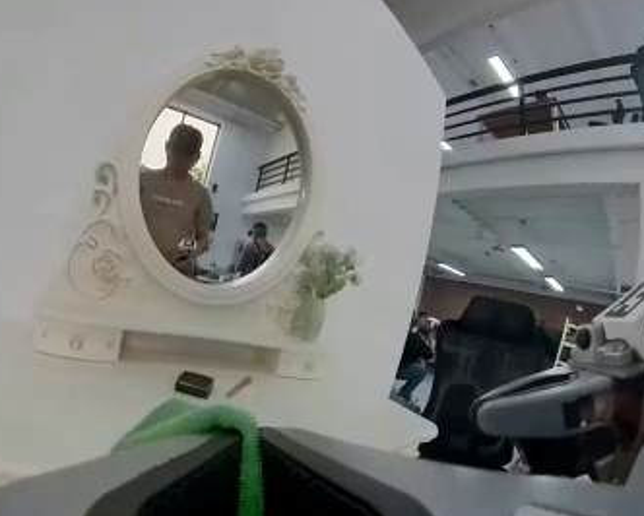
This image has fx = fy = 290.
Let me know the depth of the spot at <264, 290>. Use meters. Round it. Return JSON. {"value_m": 0.79}
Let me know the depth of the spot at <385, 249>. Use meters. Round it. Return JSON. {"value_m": 1.11}
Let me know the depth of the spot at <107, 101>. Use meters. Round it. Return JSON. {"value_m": 0.51}
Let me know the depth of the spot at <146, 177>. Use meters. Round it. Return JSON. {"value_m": 0.59}
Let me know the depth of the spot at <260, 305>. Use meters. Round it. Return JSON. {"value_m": 0.79}
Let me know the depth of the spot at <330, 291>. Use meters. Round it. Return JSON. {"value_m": 0.85}
